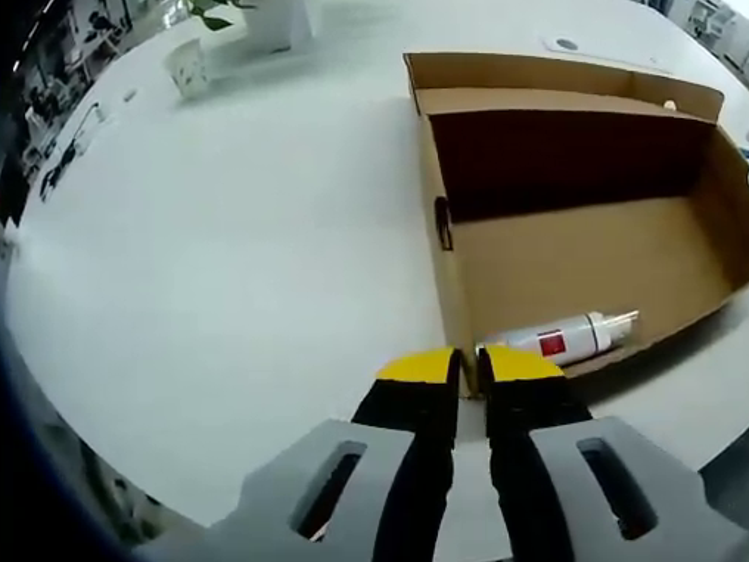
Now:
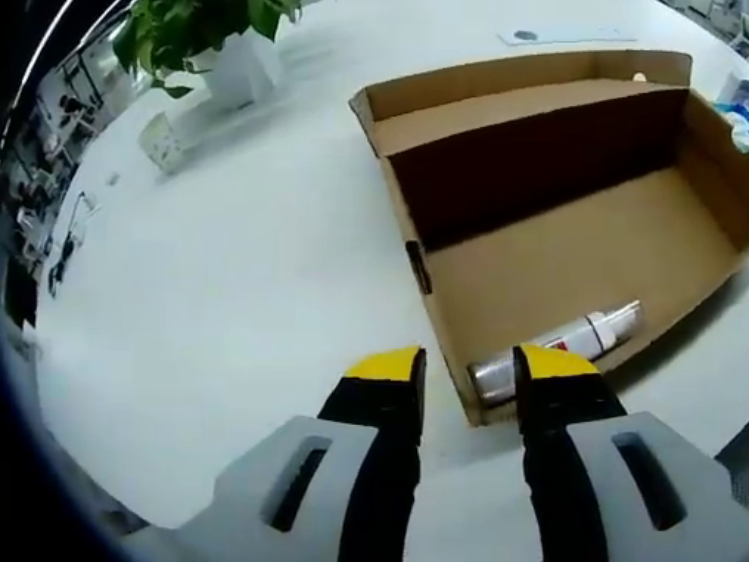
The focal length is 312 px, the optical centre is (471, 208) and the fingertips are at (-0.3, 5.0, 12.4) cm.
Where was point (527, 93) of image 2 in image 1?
[563, 94]
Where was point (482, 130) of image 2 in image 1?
[522, 112]
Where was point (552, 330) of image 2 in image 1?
[555, 321]
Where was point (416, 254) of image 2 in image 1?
[443, 213]
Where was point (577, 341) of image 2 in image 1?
[575, 337]
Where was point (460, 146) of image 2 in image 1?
[499, 124]
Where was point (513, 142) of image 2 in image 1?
[550, 132]
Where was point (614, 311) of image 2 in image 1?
[613, 316]
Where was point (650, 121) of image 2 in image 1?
[674, 148]
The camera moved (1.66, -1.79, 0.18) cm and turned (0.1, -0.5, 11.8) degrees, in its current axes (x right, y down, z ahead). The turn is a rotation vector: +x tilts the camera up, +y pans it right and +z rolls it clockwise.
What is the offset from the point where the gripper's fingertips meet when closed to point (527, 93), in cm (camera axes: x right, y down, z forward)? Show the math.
Match in image 1: (563, 94)
Lens distortion: too large to triangulate
Depth ≈ 31.2 cm
Right of the camera ≈ 5.9 cm
Down from the camera ≈ -12.2 cm
From the fingertips = (right, down, depth) − fingertips = (5.9, -12.2, 31.2) − (-0.3, 5.0, 12.4) = (6.2, -17.2, 18.8) cm
Between the fingers? no
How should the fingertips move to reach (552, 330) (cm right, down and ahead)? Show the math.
Match in image 1: (555, 321)
Lens distortion: too large to triangulate
Depth ≈ 20.1 cm
Right of the camera ≈ 5.6 cm
Down from the camera ≈ 8.5 cm
From the fingertips = (right, down, depth) − fingertips = (5.6, 8.5, 20.1) − (-0.3, 5.0, 12.4) = (5.9, 3.5, 7.7) cm
Between the fingers? no
